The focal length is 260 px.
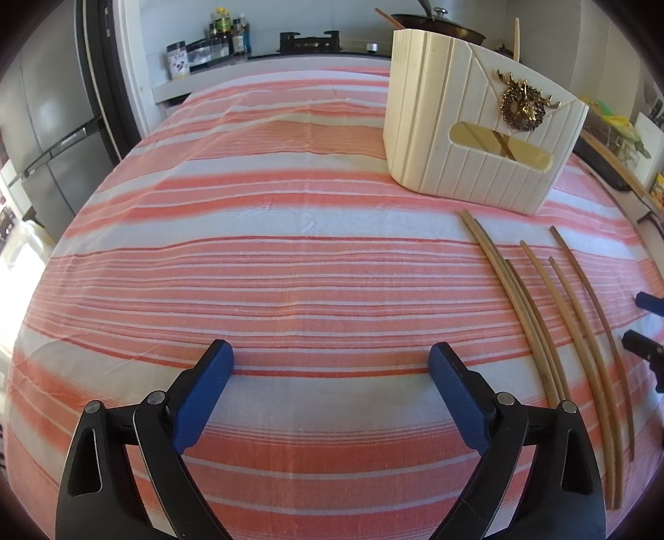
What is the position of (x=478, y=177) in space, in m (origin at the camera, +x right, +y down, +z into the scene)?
(0.113, -0.074, 0.162)

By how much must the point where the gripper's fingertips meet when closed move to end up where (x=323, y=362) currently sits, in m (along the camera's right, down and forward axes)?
(-0.003, 0.004, -0.021)

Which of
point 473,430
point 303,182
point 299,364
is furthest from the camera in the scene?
point 303,182

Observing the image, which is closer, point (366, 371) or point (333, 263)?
point (366, 371)

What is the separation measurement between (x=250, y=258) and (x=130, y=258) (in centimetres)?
9.7

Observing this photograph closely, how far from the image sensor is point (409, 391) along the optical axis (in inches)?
3.99

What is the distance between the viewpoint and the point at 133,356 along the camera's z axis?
0.342ft

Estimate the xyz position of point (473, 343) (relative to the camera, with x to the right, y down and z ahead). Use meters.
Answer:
(0.074, 0.035, 0.114)

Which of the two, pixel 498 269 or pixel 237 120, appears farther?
pixel 237 120

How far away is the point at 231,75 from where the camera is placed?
1.396ft

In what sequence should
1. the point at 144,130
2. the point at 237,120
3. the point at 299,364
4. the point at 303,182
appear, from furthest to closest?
1. the point at 144,130
2. the point at 237,120
3. the point at 303,182
4. the point at 299,364

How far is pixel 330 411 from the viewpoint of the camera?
97 millimetres

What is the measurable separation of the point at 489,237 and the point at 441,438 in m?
0.136

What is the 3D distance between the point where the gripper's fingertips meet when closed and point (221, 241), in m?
0.091

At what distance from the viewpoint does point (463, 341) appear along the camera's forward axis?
0.375 feet

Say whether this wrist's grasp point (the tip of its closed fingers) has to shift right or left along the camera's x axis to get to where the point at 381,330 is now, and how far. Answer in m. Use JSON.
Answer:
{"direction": "right", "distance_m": 0.025}

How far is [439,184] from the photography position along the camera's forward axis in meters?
0.175

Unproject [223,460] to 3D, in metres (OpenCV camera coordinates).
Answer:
(-0.045, 0.078, 0.081)

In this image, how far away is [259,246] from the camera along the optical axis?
148 mm

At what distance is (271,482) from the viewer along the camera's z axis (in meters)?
0.077

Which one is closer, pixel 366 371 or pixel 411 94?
pixel 366 371

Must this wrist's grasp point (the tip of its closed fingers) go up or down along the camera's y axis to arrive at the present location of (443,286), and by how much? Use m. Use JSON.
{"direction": "up", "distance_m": 0.028}

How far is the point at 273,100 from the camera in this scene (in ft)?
1.083

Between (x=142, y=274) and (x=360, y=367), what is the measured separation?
0.146 metres

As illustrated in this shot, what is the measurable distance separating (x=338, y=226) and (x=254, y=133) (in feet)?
0.587

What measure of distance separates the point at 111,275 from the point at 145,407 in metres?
0.131

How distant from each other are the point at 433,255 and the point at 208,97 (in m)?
0.539
